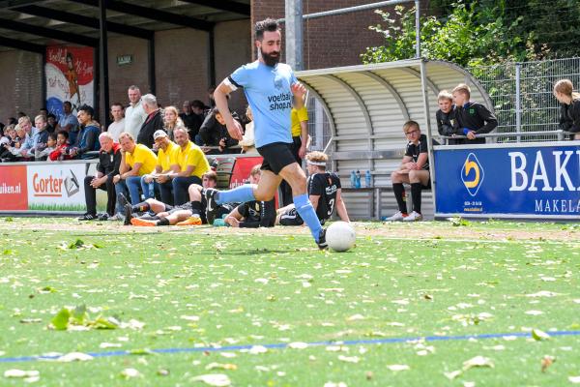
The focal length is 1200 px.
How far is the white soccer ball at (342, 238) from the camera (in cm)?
1147.7
